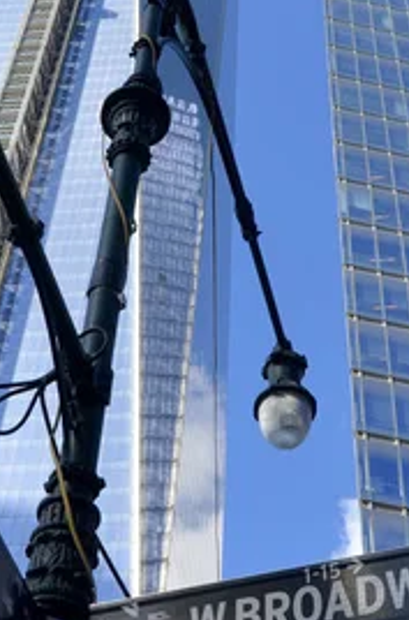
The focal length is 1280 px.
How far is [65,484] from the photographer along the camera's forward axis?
17.0 feet

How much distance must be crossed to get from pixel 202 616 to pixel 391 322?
36.2 metres

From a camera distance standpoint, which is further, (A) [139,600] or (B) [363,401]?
(B) [363,401]

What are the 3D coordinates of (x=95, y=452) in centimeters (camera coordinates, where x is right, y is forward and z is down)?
(-46, 545, 60)

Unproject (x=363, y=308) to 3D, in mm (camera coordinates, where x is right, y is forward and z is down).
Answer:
(5160, 41465, -43)

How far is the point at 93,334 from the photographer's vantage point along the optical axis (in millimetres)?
5803

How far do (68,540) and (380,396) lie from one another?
111ft

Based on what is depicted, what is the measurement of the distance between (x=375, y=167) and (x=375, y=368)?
35.0ft

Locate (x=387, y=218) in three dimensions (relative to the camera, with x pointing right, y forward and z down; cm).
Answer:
(645, 4521, -323)

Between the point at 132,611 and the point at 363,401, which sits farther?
the point at 363,401

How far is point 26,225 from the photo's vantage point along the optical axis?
5.42 meters

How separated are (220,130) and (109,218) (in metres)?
1.96

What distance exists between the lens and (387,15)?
2214 inches

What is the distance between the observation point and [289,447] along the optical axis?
7.53 meters

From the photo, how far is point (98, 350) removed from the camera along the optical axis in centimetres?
574

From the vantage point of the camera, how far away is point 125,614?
5.46 meters

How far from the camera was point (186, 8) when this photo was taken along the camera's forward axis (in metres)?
7.81

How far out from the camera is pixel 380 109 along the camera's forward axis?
50147mm

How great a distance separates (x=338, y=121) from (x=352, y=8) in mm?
9139

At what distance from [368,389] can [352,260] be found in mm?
6130
